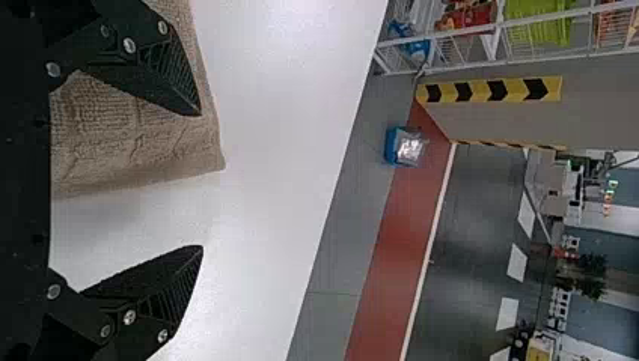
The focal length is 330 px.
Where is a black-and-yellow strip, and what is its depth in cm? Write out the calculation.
Position in the image: (522, 89)
Opposite edges: (416, 92), (559, 89)
Size in the image = √((559 - 416)² + (92 - 89)²) = 143 px
True size ≈ 79.0 cm
Depth = focal length · true size / size in the image = 330 · 79.0 / 143 = 182.3 cm
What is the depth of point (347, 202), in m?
1.75
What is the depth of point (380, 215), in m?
2.05
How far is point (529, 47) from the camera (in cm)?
132.8
